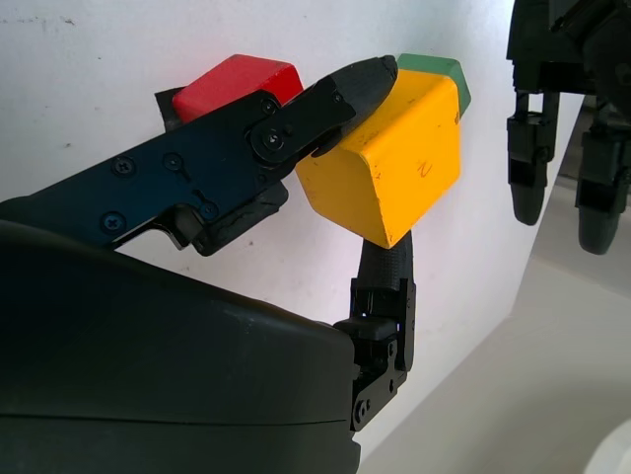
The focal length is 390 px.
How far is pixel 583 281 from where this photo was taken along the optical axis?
1.340 metres

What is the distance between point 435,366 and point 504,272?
228 mm

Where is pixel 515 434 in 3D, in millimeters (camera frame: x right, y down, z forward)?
(461, 473, 923)

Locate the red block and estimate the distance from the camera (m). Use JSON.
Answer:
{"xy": [235, 83], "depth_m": 0.182}

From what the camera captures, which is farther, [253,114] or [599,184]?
[599,184]

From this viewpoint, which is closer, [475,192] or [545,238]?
[475,192]

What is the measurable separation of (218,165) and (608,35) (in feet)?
0.637

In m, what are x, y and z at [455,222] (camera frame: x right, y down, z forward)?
(0.170, -0.020, 0.497)

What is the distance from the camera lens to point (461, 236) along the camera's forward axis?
1.733 feet

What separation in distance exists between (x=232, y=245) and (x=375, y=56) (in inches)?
6.68

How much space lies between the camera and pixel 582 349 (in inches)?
44.13

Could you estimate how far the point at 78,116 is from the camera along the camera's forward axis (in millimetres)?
171

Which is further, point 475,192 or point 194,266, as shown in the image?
point 475,192

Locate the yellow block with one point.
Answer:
[393,158]

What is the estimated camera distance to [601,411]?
0.967 metres

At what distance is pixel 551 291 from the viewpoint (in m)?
1.305

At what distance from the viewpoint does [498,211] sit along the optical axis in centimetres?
58.7

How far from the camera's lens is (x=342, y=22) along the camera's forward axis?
0.248 meters

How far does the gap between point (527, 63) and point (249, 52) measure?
0.167 metres
